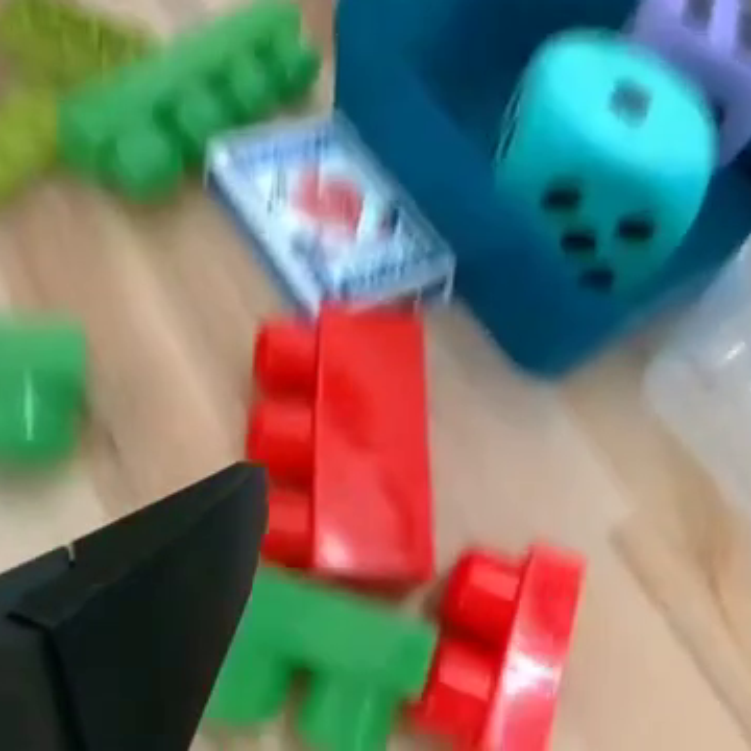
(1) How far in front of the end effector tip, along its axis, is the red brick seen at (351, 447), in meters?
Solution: 0.097 m
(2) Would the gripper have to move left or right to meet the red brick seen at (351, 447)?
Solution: left
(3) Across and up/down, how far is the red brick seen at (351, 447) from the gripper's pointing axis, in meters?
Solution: 0.043 m left, 0.040 m down
